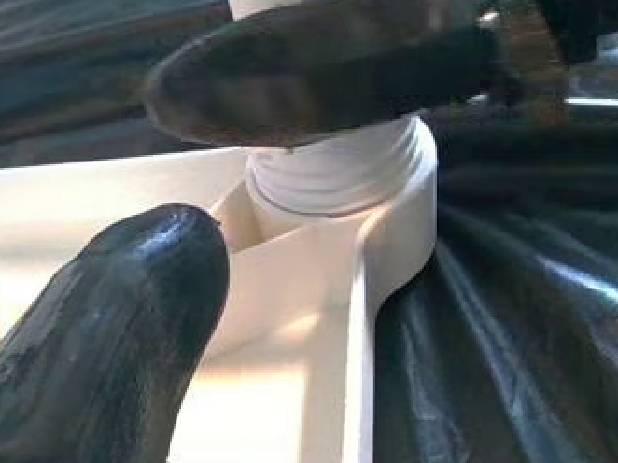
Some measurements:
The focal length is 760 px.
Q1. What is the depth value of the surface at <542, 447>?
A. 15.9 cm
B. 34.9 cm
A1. A

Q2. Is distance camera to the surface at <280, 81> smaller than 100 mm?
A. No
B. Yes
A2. A

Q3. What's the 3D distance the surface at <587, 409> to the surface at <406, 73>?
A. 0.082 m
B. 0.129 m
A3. A

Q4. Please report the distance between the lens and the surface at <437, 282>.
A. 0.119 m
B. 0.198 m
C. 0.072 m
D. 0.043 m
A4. B

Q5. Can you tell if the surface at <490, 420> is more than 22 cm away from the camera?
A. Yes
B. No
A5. B

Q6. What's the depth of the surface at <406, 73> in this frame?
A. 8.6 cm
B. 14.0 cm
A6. B

